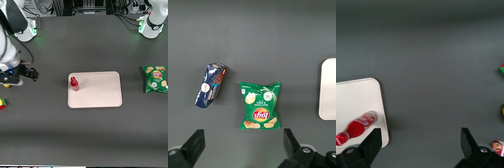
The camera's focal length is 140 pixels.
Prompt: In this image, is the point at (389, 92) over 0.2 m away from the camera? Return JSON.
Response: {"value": true}

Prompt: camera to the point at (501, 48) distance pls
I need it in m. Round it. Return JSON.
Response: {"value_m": 0.48}

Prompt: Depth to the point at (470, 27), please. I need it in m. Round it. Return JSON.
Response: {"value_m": 0.48}

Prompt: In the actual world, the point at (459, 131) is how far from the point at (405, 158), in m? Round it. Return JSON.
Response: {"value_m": 0.23}

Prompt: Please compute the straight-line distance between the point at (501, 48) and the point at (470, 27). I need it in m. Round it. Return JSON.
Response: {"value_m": 0.14}

